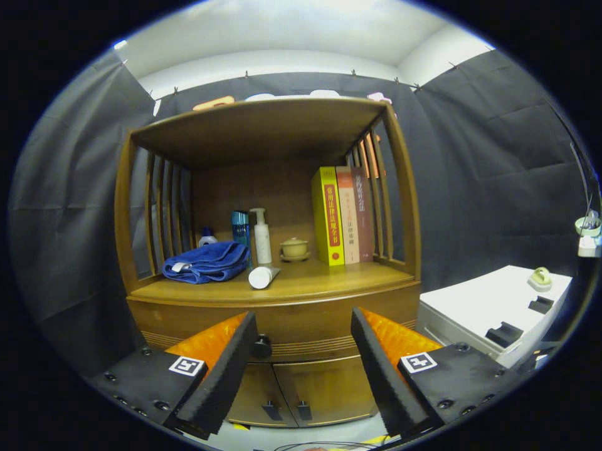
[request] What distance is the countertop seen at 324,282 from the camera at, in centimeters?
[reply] approximately 35.2 cm
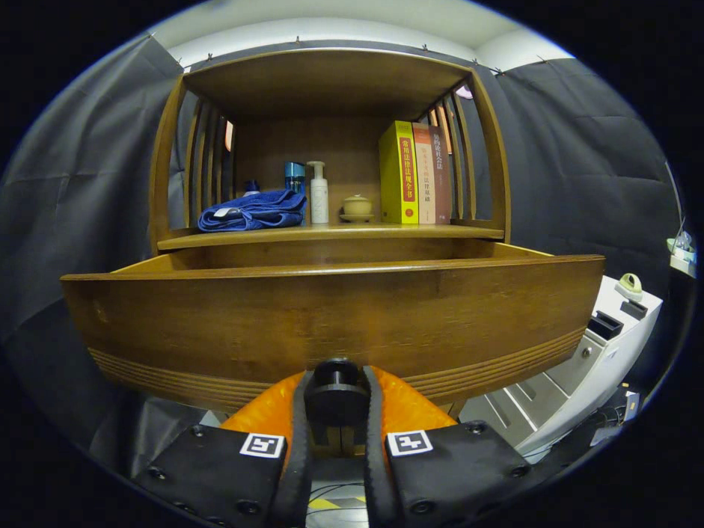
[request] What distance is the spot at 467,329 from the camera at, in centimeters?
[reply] approximately 15.3 cm
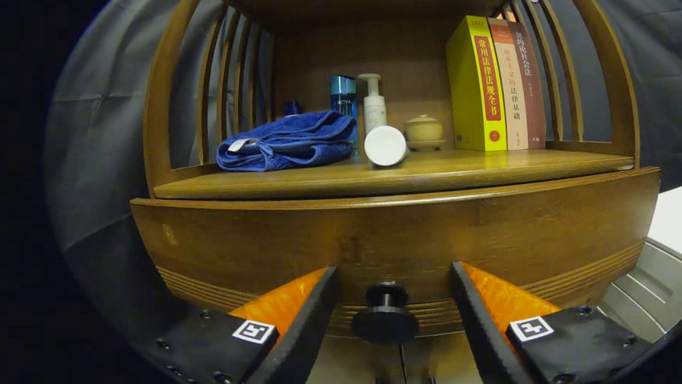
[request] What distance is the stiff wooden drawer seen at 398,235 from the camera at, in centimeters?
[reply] approximately 14.3 cm
